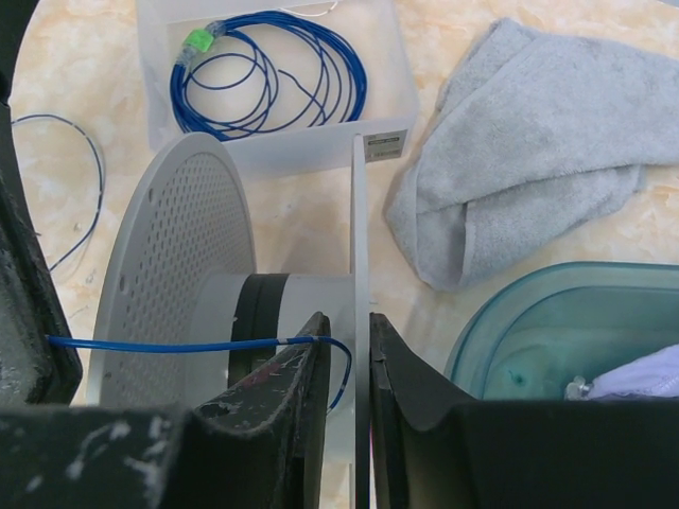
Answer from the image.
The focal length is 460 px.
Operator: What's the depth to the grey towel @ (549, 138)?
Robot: 291 mm
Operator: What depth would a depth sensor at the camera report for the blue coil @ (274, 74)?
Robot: 357 mm
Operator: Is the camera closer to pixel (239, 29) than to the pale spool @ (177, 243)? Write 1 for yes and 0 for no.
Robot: 0
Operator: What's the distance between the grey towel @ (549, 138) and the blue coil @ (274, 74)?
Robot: 208 mm
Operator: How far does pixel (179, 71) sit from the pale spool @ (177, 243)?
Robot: 239 mm
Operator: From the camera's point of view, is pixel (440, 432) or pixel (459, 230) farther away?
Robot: pixel (459, 230)
